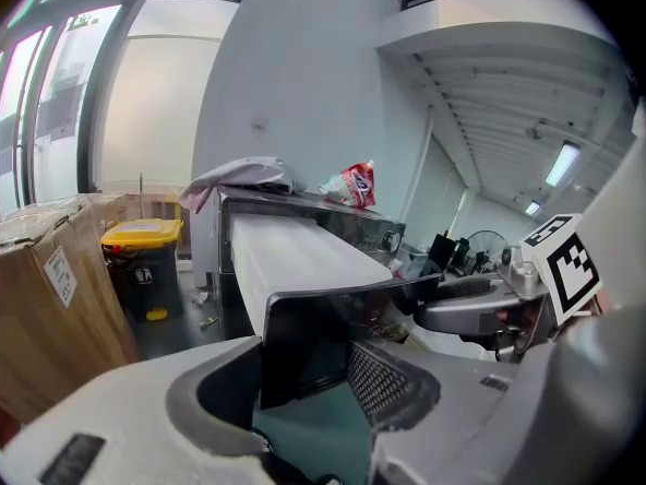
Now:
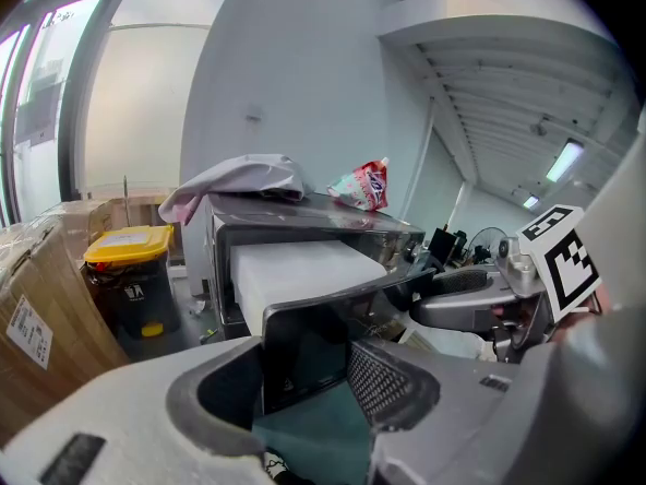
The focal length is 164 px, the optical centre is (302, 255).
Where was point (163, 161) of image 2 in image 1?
[175, 162]
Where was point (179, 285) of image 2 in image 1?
[184, 277]
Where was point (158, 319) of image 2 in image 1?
[163, 305]
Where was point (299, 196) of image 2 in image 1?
[288, 189]
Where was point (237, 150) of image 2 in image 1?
[243, 154]
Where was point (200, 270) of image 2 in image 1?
[205, 263]
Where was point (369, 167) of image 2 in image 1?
[355, 169]
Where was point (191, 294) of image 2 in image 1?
[195, 286]
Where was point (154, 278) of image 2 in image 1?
[163, 263]
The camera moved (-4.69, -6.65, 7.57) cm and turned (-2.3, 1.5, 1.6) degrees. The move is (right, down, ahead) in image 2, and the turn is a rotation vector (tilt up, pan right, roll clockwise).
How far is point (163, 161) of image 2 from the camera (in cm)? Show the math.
In image 1: (175, 162)
Lens distortion: too large to triangulate
Estimated depth: about 82.5 cm
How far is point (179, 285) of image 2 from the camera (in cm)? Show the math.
In image 1: (184, 277)
Lens distortion: too large to triangulate
Estimated depth: about 109.6 cm
